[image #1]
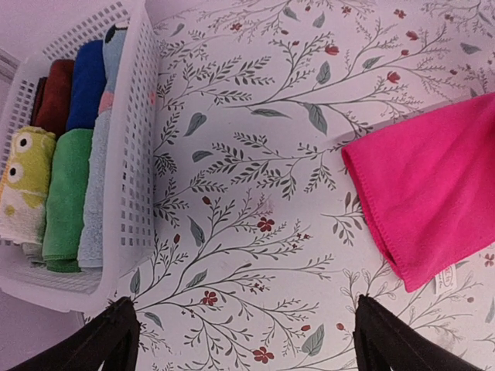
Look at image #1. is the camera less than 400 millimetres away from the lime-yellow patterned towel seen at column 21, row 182 yes
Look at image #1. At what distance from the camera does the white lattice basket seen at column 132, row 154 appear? approx. 218 millimetres
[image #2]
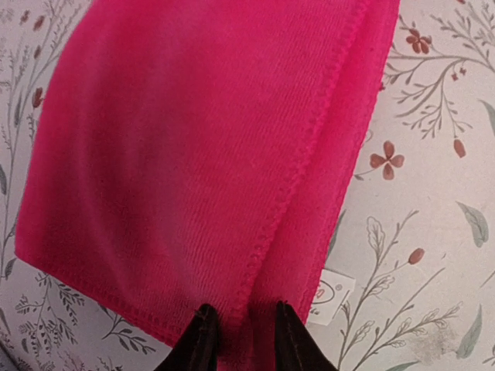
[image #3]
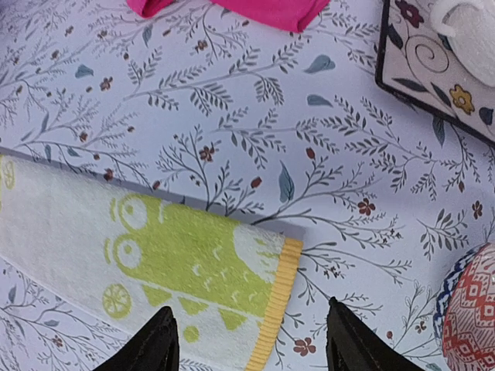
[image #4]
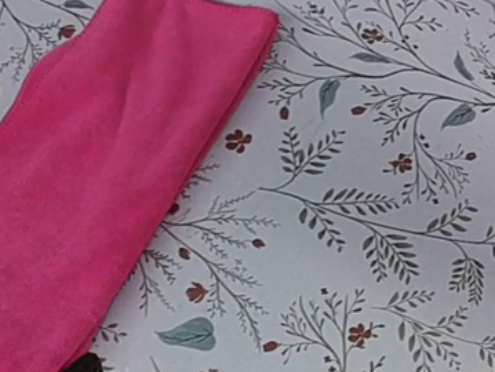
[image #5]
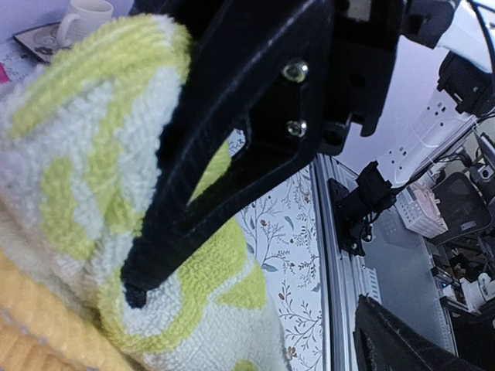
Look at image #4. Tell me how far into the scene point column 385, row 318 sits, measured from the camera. approx. 258 millimetres
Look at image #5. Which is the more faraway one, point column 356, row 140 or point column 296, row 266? point column 356, row 140
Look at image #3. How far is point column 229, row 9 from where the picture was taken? approx. 235 millimetres
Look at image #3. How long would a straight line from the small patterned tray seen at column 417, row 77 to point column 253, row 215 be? approx. 201 millimetres
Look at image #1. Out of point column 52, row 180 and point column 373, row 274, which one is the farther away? point column 52, row 180
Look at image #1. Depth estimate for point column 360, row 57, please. approx. 247 millimetres
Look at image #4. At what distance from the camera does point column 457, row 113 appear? approx. 306 millimetres
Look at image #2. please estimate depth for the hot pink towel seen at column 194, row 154 approx. 87 millimetres
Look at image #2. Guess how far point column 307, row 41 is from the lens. approx. 81 millimetres
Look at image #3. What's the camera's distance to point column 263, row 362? approx. 178 millimetres
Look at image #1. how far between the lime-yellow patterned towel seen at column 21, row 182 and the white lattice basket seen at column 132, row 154 approx. 149 millimetres
